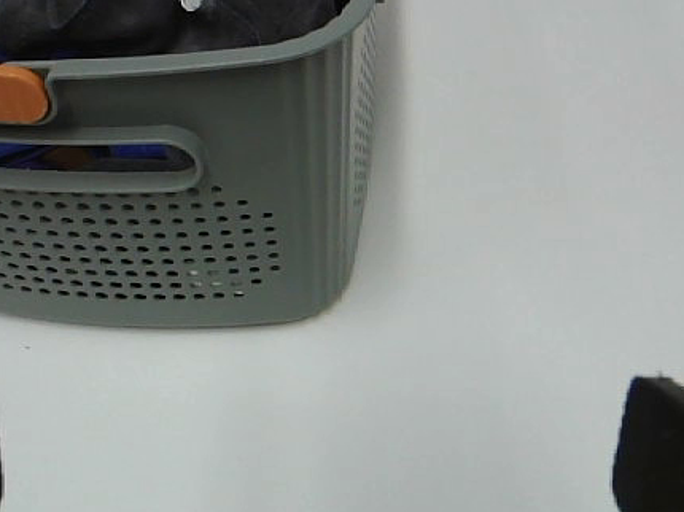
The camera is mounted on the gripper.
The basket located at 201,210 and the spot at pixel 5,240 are 107 millimetres apart.
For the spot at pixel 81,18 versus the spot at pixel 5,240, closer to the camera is the spot at pixel 5,240.
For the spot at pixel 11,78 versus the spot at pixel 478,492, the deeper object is the spot at pixel 478,492.
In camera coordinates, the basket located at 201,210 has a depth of 349 millimetres.
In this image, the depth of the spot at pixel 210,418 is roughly 401 millimetres.
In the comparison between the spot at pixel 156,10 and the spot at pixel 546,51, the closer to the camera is the spot at pixel 156,10.
